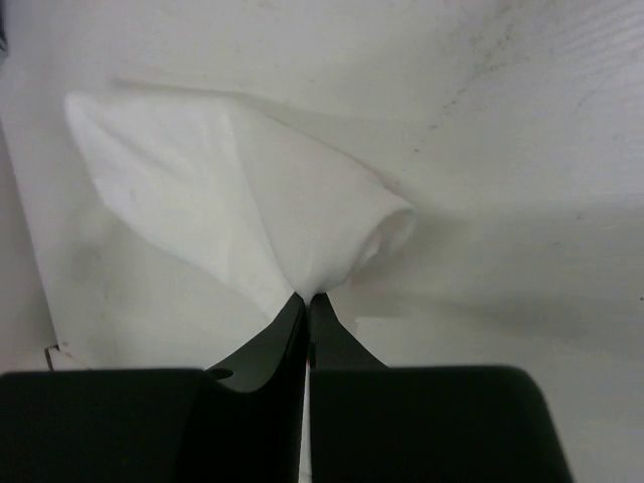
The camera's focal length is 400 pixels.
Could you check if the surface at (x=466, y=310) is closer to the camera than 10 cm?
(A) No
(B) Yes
A
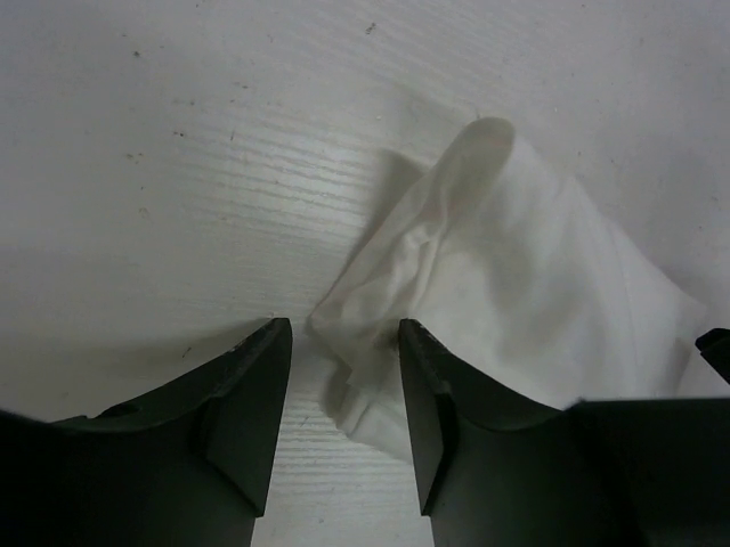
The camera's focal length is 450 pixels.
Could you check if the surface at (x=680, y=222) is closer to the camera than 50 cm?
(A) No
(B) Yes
B
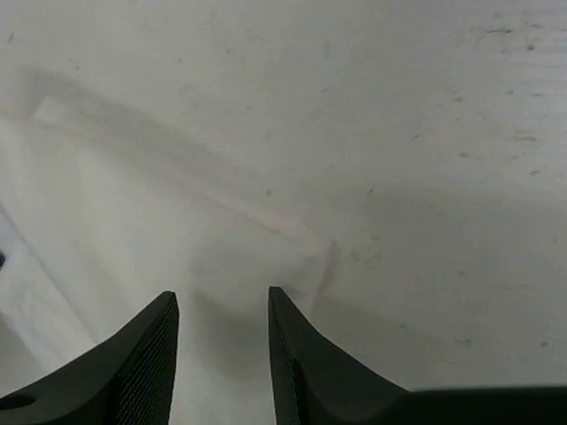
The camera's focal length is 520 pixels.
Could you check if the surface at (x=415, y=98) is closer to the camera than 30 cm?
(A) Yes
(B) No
A
